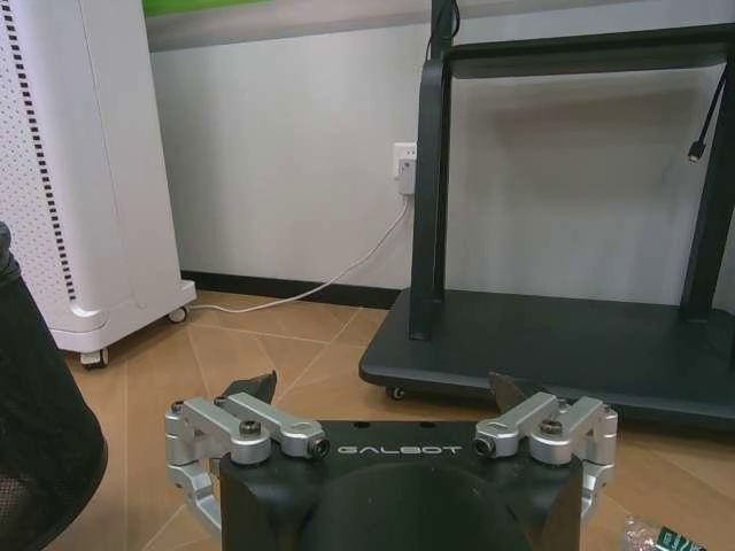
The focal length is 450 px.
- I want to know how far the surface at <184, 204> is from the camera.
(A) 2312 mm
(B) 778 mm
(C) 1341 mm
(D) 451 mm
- C
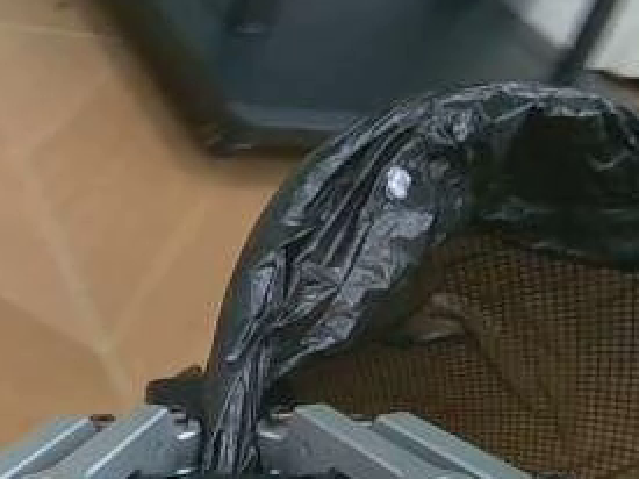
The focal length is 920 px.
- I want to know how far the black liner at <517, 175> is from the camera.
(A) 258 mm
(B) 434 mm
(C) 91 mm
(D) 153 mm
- A
